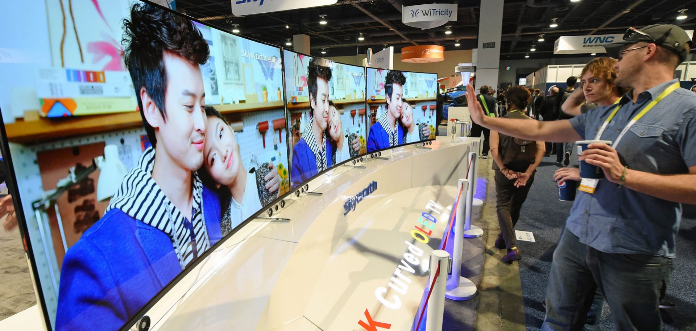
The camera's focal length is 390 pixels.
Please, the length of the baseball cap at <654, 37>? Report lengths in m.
About 0.30 meters
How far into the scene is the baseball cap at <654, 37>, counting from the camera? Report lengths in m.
About 1.36 meters
